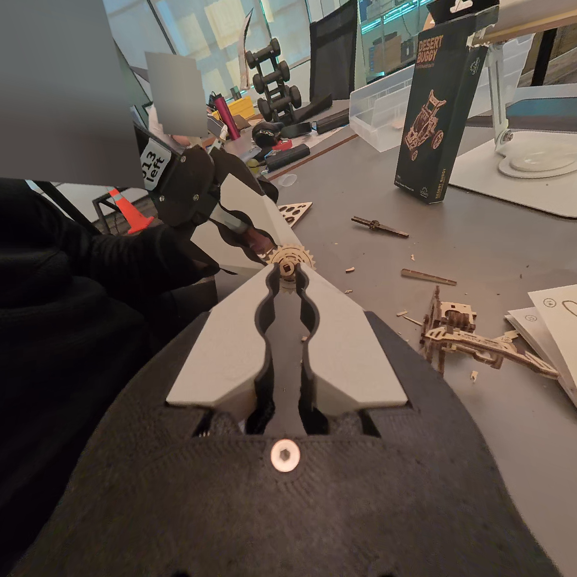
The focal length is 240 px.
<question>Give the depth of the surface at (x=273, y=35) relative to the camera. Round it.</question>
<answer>Estimated at 395 cm.</answer>
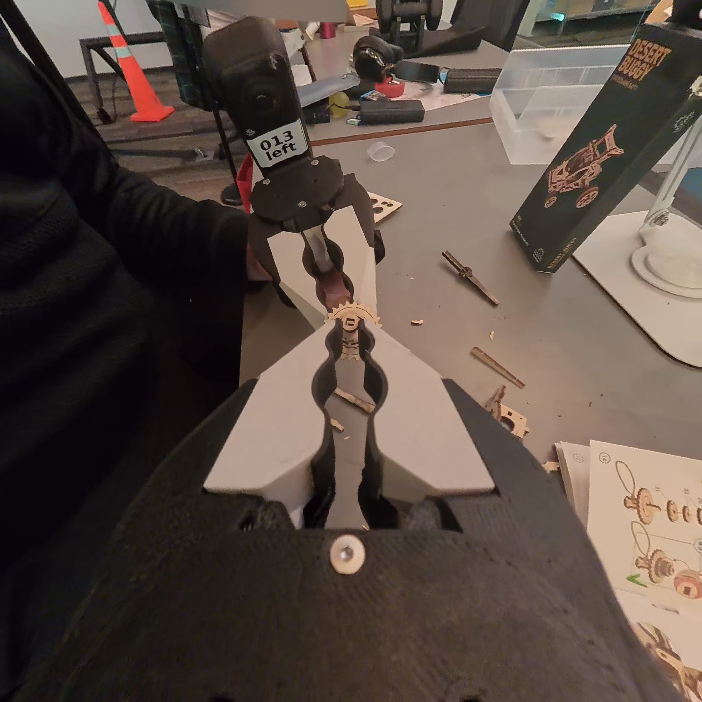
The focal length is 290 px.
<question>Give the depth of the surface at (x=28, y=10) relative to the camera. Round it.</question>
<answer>Estimated at 280 cm.</answer>
